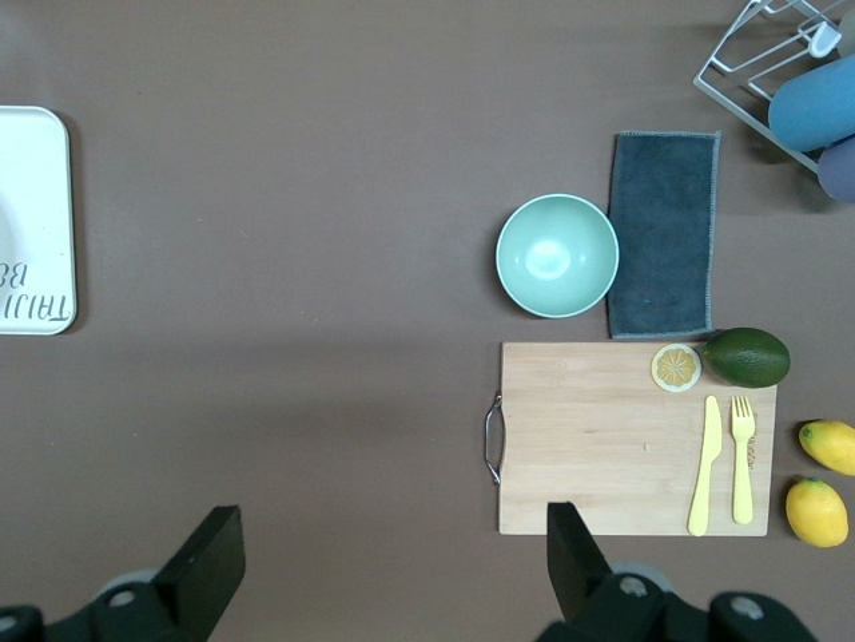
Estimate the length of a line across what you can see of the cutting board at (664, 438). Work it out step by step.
Physical size ~ 32.3 cm
Edges: (506, 437), (773, 439)
Size in the image = sqrt((773 - 506)**2 + (439 - 437)**2) = 267 px
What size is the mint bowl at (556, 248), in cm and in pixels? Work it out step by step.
Physical size ~ 13.5 cm
Edges: (557, 194), (557, 317)
Size in the image = 317 - 194 = 123 px
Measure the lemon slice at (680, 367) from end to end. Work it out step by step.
Physical size ~ 5.8 cm
Edges: (651, 367), (700, 367)
Size in the image = 700 - 651 = 49 px
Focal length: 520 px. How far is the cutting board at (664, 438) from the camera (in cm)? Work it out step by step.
Depth = focal length * physical size / size in the image = 520 * 32.3 / 267 = 62.9 cm
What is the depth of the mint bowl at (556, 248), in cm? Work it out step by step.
Depth = focal length * physical size / size in the image = 520 * 13.5 / 123 = 57.1 cm
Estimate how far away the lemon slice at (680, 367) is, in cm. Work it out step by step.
Depth = focal length * physical size / size in the image = 520 * 5.8 / 49 = 61.6 cm
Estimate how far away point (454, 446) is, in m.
0.63
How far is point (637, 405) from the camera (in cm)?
61.4
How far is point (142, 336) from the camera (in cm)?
62.4
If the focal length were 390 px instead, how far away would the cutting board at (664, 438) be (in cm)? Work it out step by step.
Depth = focal length * physical size / size in the image = 390 * 32.3 / 267 = 47.2 cm
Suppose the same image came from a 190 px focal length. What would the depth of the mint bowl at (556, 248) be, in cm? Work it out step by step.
Depth = focal length * physical size / size in the image = 190 * 13.5 / 123 = 20.9 cm
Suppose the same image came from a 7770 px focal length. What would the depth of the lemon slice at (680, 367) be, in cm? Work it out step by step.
Depth = focal length * physical size / size in the image = 7770 * 5.8 / 49 = 919.7 cm
